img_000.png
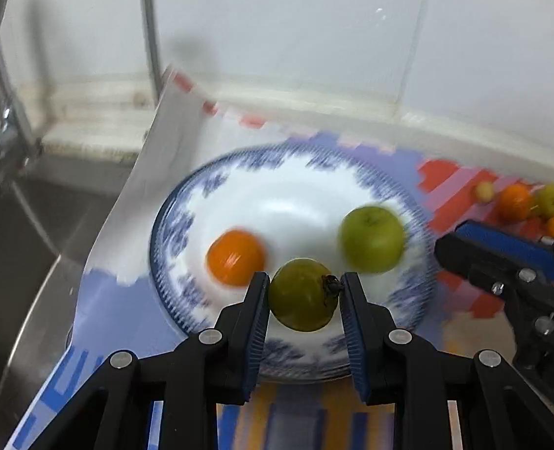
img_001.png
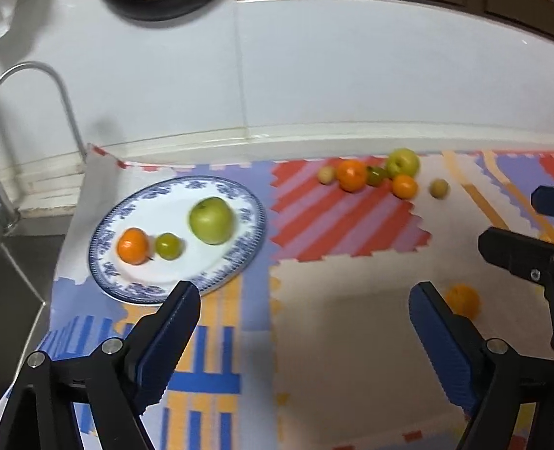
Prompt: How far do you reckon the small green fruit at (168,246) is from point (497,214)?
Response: Approximately 16.1 inches

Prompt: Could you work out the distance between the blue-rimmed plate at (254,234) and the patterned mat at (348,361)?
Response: Approximately 6.4 inches

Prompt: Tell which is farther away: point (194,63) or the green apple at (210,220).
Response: Point (194,63)

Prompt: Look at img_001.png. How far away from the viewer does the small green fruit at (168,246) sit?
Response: Approximately 11.9 inches

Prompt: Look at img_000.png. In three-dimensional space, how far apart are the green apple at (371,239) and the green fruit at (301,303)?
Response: Approximately 3.9 inches

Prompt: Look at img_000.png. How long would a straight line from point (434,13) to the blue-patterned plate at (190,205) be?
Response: Approximately 11.1 inches

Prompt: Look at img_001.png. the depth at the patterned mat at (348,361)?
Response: Approximately 8.5 inches

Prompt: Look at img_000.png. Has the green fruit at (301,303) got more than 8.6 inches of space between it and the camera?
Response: No

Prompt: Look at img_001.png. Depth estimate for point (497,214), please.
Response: Approximately 12.8 inches

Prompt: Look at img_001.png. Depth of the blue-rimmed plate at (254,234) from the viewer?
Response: Approximately 12.5 inches

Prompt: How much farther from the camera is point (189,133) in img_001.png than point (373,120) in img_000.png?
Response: 5.3 inches

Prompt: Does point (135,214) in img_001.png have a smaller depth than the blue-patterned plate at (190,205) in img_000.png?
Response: No

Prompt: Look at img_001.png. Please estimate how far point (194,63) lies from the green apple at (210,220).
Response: Approximately 8.8 inches

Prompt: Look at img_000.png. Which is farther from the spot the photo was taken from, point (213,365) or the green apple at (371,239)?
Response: The green apple at (371,239)

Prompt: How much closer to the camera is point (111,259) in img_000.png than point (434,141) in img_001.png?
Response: 7.4 inches

